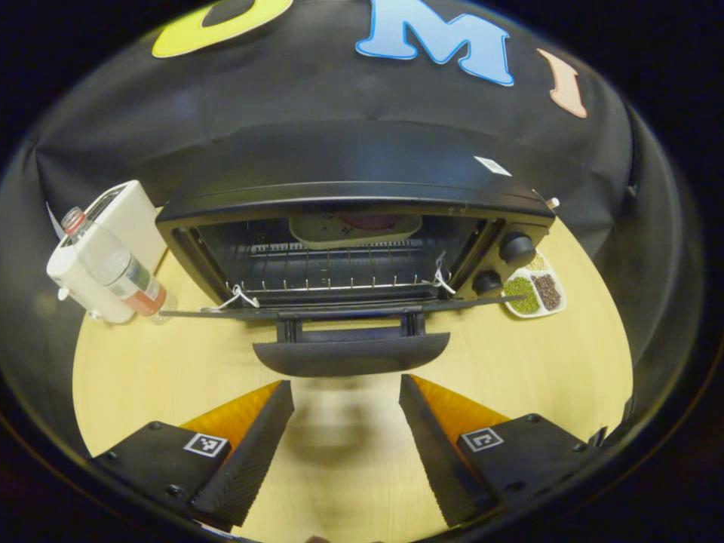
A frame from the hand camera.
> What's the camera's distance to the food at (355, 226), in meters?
I'd say 0.285 m.
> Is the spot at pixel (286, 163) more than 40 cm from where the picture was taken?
No.
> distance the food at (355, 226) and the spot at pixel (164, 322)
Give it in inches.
They're about 11.9 in apart.
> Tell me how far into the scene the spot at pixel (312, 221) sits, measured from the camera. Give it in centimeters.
28.6 cm from the camera.
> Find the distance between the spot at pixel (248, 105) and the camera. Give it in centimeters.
About 34.4 cm from the camera.
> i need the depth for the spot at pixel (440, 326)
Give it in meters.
Around 0.278 m.
